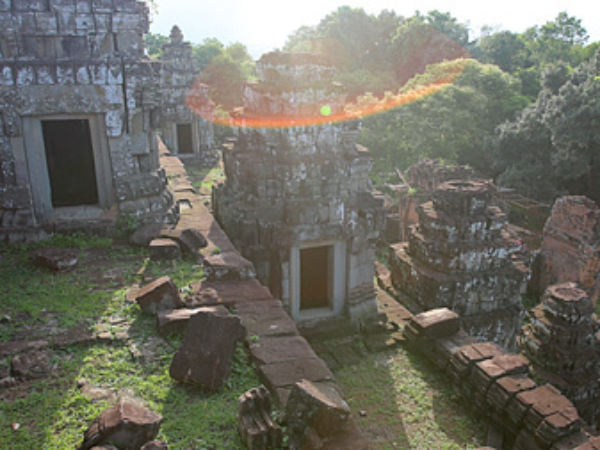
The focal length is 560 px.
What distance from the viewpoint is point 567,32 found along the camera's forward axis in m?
38.4

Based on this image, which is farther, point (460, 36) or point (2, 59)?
point (460, 36)

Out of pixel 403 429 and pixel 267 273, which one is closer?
pixel 403 429

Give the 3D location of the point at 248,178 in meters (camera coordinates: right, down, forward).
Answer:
(-0.80, -0.76, 9.25)

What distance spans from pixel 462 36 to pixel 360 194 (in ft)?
133

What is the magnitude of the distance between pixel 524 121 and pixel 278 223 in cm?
1864

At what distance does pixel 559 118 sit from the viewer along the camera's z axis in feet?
71.4

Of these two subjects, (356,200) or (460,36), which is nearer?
(356,200)

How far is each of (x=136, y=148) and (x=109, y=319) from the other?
12.2 feet

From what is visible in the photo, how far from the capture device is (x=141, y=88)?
9.23 m

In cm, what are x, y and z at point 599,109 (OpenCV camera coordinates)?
(1161, -449, 2062)

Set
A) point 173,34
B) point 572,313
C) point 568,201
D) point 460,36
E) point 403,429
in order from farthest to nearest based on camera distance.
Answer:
point 460,36
point 173,34
point 568,201
point 572,313
point 403,429

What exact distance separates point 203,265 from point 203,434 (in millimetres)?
3490

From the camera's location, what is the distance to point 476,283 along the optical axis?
10.3m

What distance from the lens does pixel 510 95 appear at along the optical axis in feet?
92.8

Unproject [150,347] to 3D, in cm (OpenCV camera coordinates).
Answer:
(-157, 132, 616)

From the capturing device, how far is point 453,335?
8035 mm

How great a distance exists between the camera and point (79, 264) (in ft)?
27.1

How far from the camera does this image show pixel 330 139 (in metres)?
9.03

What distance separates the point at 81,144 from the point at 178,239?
305 cm

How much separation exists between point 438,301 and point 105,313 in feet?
19.3

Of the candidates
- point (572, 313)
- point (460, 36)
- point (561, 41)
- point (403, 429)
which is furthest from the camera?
point (460, 36)

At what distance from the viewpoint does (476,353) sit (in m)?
7.11
